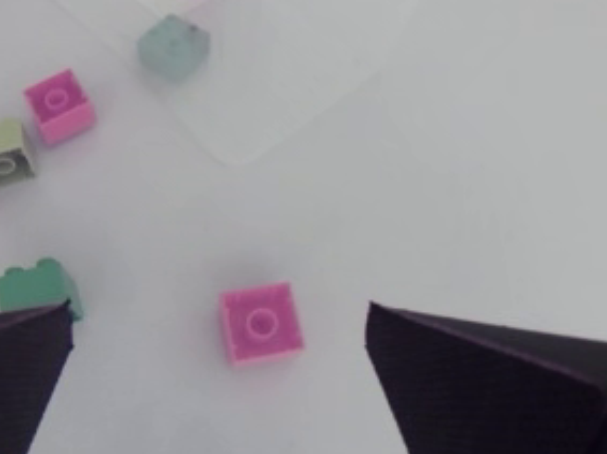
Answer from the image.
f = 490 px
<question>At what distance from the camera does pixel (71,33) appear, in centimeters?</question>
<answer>Looks like 28.3cm.</answer>
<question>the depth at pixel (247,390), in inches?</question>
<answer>I'd estimate 8.4in.</answer>
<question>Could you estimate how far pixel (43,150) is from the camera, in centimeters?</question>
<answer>The depth is 24.2cm.</answer>
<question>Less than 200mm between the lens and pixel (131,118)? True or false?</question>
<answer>false</answer>
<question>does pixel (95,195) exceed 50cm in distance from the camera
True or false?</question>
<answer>false</answer>
